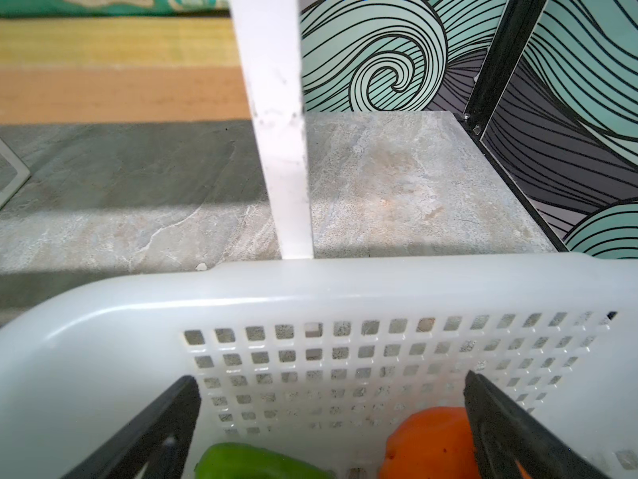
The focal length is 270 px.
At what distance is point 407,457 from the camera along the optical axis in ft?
0.35

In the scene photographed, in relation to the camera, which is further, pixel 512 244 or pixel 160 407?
pixel 512 244

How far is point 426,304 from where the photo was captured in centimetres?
9.3

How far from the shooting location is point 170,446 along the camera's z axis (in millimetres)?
83

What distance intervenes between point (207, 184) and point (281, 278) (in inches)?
9.03

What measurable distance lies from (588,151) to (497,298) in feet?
1.02

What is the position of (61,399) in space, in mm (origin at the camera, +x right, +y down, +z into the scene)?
(-75, 44, 82)

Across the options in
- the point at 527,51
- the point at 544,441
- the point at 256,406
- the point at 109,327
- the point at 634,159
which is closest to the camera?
the point at 544,441

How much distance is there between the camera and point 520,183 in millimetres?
365

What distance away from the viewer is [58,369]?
0.08m

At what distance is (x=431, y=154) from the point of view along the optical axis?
32.6cm

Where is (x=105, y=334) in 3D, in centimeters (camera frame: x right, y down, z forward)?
(-6.6, 2.8, 8.6)

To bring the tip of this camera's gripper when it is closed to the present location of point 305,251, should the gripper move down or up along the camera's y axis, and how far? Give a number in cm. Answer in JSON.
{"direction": "up", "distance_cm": 4.5}

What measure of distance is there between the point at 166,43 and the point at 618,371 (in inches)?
7.72

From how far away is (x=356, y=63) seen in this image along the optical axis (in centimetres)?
38.1

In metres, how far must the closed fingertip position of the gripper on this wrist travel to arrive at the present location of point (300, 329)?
0.02

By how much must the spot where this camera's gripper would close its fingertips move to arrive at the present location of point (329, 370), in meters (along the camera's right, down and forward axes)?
(0.002, 0.001, 0.015)

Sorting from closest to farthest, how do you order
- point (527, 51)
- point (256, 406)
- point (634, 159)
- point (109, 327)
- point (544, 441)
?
1. point (544, 441)
2. point (109, 327)
3. point (256, 406)
4. point (634, 159)
5. point (527, 51)

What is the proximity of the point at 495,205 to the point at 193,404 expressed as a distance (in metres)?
0.30

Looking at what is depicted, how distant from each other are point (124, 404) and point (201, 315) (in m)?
0.04

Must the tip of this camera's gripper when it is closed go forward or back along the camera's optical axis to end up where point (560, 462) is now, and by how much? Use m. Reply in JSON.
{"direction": "back", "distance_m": 0.037}

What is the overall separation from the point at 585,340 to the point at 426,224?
15.5 centimetres

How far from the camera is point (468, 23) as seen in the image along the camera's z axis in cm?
35.4

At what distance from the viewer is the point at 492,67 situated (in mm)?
379

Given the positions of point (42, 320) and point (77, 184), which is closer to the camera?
point (42, 320)

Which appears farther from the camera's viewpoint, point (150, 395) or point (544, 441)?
point (150, 395)

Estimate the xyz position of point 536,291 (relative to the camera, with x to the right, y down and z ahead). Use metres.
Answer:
(0.077, 0.017, 0.093)
